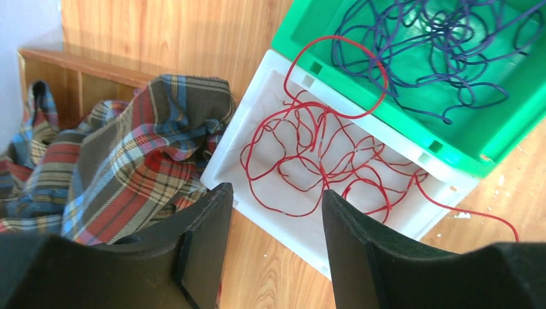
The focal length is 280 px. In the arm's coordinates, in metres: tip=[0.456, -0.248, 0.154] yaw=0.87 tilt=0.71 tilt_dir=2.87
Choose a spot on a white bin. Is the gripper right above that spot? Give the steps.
White bin: at (306, 235)
Going straight down, the gripper lands at: (323, 148)
Offset right in the image ≈ 0.001 m
Offset up in the image ≈ -0.063 m
Image right, in the arm's axes = (cos(yaw), sin(yaw)) = (cos(0.87), sin(0.87)) = (0.645, 0.764)
Image up, in the arm's axes = (-sin(yaw), cos(yaw)) = (-0.764, 0.645)
Move = offset right × image right + offset up × image up = 0.001 × (0.645, 0.764) + (-0.063) × (-0.764, 0.645) = (0.049, -0.040) m
Target = tip + move = (0.456, -0.248) + (0.049, -0.040) = (0.505, -0.288) m
Distance to move = √(0.049² + (-0.040)²) = 0.063 m
Lined up (within 0.02 m)? 0.063 ≥ 0.02, so no
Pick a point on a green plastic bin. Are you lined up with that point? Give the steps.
Green plastic bin: at (470, 143)
Going straight down, the gripper lands at: (323, 148)
Offset right in the image ≈ 0.114 m
Offset up in the image ≈ 0.018 m
Image right, in the arm's axes = (cos(yaw), sin(yaw)) = (cos(0.87), sin(0.87)) = (0.645, 0.764)
Image up, in the arm's axes = (-sin(yaw), cos(yaw)) = (-0.764, 0.645)
Move = offset right × image right + offset up × image up = 0.114 × (0.645, 0.764) + 0.018 × (-0.764, 0.645) = (0.060, 0.099) m
Target = tip + move = (0.456, -0.248) + (0.060, 0.099) = (0.516, -0.149) m
Distance to move = √(0.060² + 0.099²) = 0.116 m
Lined up (within 0.02 m)? 0.116 ≥ 0.02, so no
